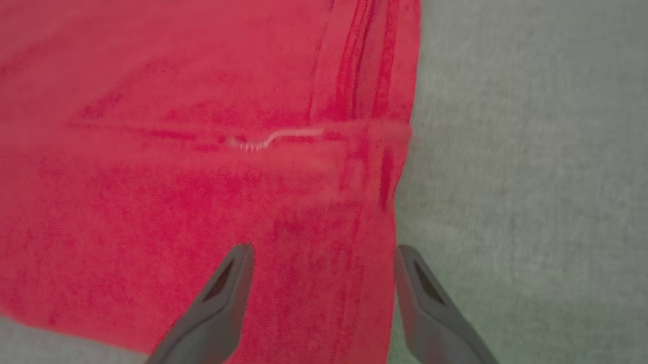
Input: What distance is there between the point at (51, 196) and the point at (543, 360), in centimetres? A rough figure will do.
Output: 22
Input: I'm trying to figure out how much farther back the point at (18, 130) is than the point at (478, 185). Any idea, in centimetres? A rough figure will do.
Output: 3
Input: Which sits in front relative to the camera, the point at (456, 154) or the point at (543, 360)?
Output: point at (543, 360)
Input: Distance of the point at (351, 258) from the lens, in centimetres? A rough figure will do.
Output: 13
